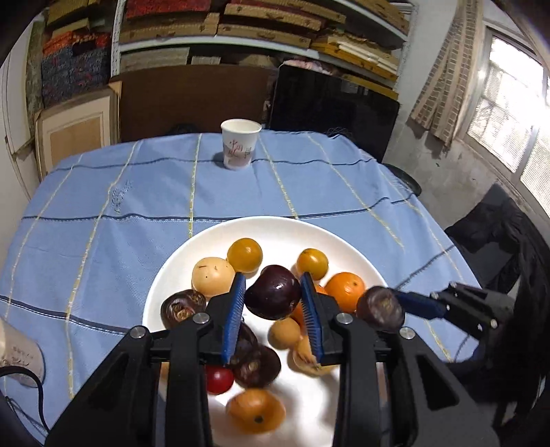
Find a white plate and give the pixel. (213, 241)
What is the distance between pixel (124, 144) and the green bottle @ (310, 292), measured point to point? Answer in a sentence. The camera can't see the green bottle from here.
